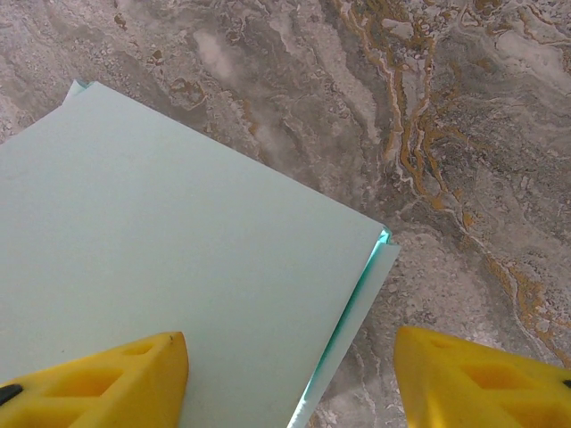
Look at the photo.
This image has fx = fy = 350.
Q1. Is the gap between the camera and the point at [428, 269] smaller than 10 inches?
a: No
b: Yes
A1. b: Yes

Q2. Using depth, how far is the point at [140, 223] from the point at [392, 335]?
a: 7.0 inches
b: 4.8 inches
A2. b: 4.8 inches

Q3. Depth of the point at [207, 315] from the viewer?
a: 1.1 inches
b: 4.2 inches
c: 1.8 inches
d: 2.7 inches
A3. b: 4.2 inches

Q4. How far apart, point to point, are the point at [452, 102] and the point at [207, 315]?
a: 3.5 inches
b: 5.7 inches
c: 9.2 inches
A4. b: 5.7 inches

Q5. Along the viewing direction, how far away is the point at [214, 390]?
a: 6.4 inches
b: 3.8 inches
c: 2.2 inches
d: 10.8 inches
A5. b: 3.8 inches

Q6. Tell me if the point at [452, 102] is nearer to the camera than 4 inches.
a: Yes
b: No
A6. b: No

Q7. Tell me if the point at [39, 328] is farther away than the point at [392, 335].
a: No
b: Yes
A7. a: No

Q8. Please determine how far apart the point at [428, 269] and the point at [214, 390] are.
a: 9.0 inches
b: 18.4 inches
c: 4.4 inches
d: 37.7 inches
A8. c: 4.4 inches

